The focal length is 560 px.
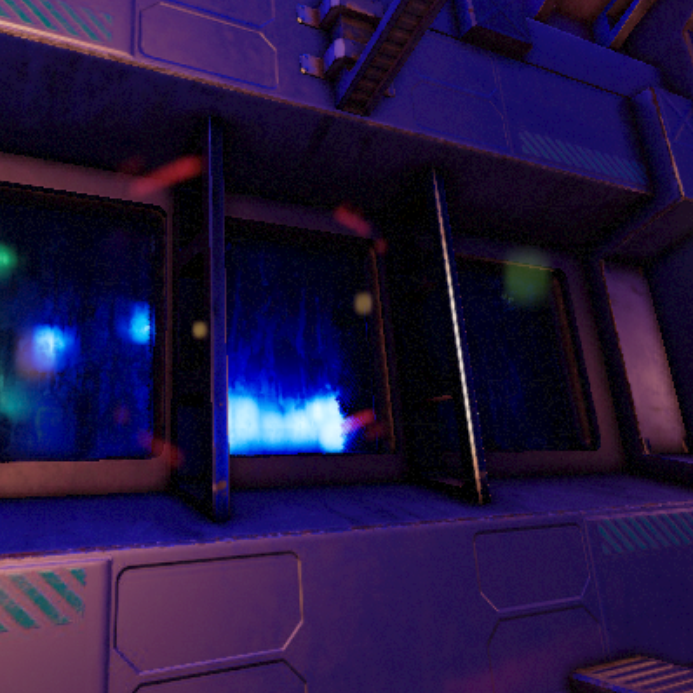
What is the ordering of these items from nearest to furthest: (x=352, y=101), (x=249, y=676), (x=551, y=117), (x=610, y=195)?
(x=249, y=676), (x=352, y=101), (x=551, y=117), (x=610, y=195)

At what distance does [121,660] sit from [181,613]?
0.64 feet

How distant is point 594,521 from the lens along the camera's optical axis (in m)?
2.56

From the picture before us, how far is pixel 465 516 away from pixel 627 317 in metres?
2.16

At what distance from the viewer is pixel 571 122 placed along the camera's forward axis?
129 inches

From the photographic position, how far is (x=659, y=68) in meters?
3.93

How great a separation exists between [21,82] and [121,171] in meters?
0.55

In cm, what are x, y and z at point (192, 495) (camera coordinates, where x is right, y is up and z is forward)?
(-57, -54, 200)

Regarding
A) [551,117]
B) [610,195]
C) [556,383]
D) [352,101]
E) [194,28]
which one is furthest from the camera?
[556,383]

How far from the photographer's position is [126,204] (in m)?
2.38

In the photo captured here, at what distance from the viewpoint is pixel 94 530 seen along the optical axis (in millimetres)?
1658

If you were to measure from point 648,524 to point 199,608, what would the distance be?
6.75 ft

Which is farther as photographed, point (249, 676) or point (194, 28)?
point (194, 28)

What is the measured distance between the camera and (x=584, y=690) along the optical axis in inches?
87.6

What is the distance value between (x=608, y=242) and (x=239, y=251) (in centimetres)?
238

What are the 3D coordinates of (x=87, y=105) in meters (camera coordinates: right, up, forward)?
(-1.02, 0.95, 2.03)

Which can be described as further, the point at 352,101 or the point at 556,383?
the point at 556,383

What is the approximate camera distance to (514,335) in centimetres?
366

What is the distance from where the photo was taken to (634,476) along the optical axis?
344 cm

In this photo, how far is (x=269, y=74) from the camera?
2251 mm

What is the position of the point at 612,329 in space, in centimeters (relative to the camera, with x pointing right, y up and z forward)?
(160, 12, 370)

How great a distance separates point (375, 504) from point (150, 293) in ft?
4.45
